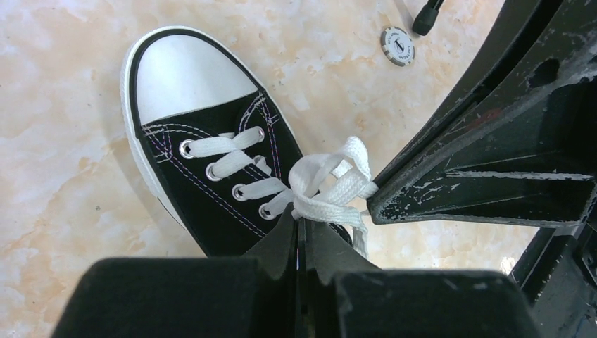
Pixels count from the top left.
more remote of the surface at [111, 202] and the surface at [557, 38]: surface at [111, 202]
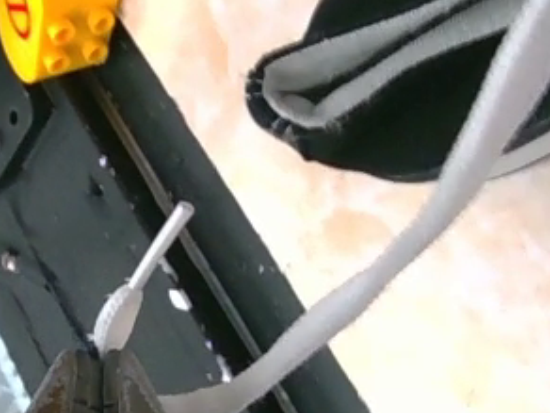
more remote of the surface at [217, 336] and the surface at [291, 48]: surface at [217, 336]
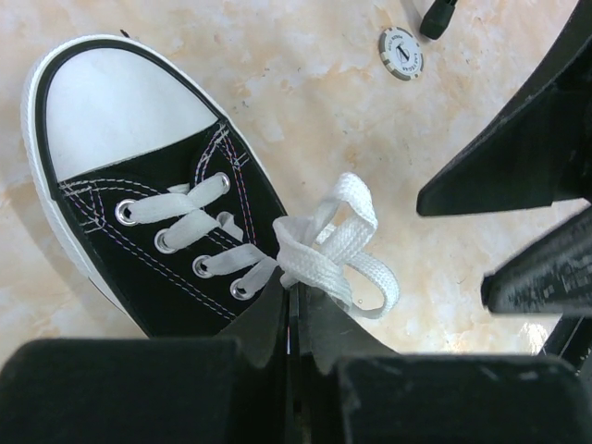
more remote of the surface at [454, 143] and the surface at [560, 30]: surface at [560, 30]
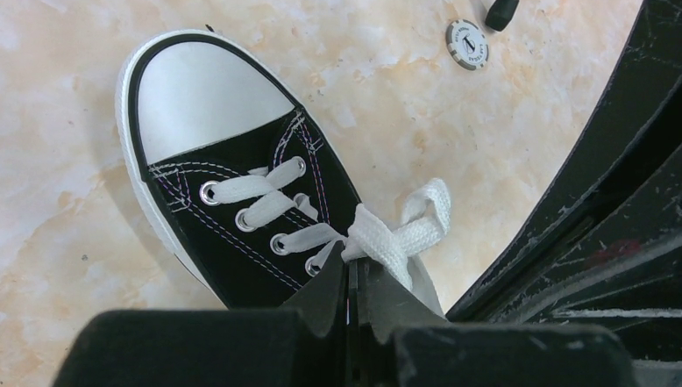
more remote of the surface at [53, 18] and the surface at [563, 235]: surface at [53, 18]
